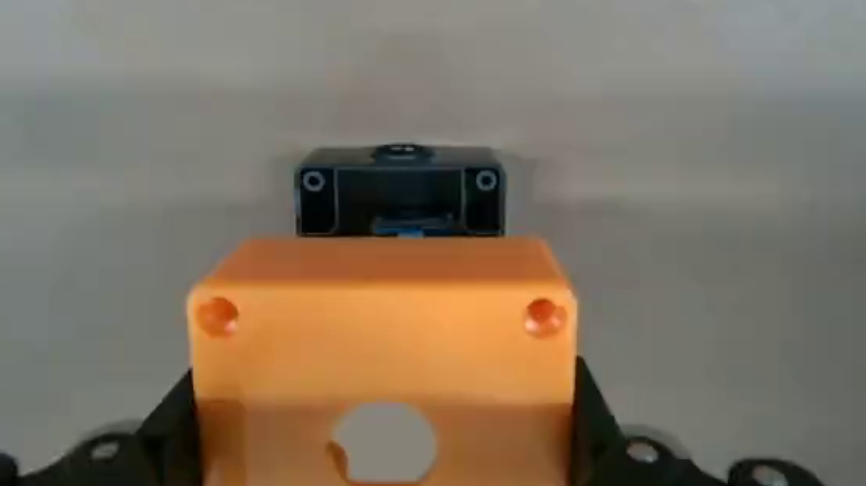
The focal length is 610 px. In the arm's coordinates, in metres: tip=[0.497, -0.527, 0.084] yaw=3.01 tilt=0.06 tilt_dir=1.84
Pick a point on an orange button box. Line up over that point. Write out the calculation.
Orange button box: pixel (382, 353)
Going straight down, the gripper lands at: (405, 261)
Error right in the picture ~ -0.001 m
Error up in the picture ~ 0.022 m (measured in the arm's xy plane; from this camera angle, the point appears below the landing spot)
Picture right, in the arm's axes = (cos(yaw), sin(yaw)) = (cos(3.01), sin(3.01)) = (-0.991, 0.131)
Picture up, in the arm's axes = (-sin(yaw), cos(yaw)) = (-0.131, -0.991)
Move = error right * picture right + error up * picture up = -0.001 * (-0.991, 0.131) + 0.022 * (-0.131, -0.991) = (-0.002, -0.022) m
Target = tip + move = (0.497, -0.527) + (-0.002, -0.022) = (0.495, -0.549) m
Length of the move = sqrt((-0.002)**2 + (-0.022)**2) = 0.022 m
Lined up before the move (within 0.02 m)? 0.022 >= 0.02, so no
